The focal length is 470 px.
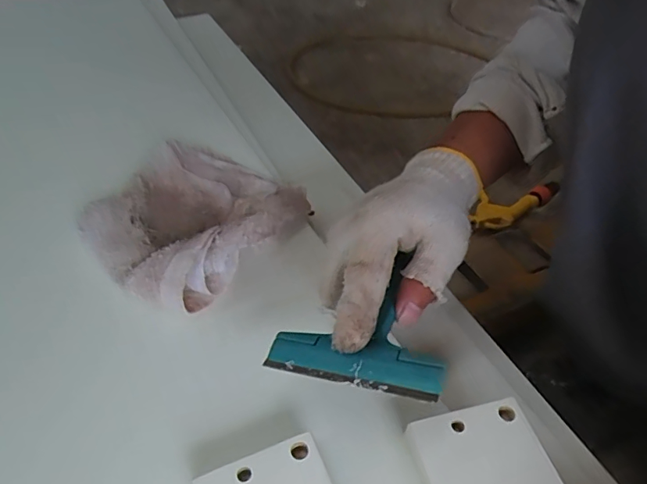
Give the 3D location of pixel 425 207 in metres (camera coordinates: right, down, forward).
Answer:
(0.066, -0.022, 0.303)

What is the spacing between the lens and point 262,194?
1.361 ft

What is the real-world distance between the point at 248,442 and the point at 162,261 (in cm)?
14.0

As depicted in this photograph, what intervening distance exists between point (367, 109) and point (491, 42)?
1.703 feet

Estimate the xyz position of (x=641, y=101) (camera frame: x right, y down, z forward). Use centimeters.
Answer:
(16.5, -7.3, 24.4)

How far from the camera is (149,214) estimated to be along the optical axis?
1.314 ft

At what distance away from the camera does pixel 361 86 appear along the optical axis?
0.991 m

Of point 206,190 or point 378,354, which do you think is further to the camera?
point 206,190

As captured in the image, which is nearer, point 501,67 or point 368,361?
point 368,361

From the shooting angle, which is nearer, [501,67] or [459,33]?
[501,67]

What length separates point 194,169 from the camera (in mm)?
445

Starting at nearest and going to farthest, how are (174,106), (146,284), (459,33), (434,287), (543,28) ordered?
1. (434,287)
2. (146,284)
3. (543,28)
4. (174,106)
5. (459,33)

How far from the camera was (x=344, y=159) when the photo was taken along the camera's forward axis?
85.1 centimetres

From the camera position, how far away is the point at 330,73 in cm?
101.7

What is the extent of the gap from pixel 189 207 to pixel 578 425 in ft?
1.365

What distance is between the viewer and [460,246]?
0.305 metres

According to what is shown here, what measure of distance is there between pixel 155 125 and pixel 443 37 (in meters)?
0.771

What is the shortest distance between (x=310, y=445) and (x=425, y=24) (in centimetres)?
126.2

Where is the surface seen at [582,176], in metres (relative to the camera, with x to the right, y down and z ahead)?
(0.159, -0.040, 0.288)

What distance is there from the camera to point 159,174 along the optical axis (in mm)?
427

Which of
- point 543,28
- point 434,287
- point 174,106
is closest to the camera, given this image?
point 434,287

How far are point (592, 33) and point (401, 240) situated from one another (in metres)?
0.155

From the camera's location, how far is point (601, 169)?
0.927 feet
